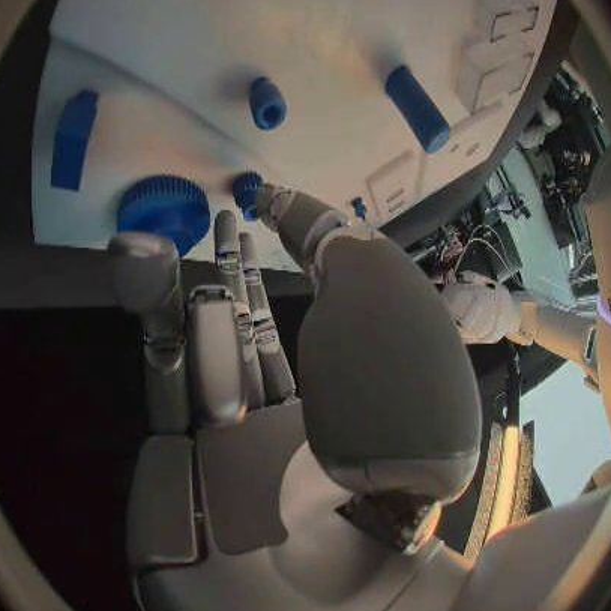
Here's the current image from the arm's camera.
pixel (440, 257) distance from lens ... 135 centimetres
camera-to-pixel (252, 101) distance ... 6 centimetres
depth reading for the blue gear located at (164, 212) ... 10 centimetres
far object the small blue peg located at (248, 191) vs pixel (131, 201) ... the small blue peg located at (248, 191)
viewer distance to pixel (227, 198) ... 13 centimetres
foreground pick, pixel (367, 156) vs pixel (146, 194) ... pixel (146, 194)
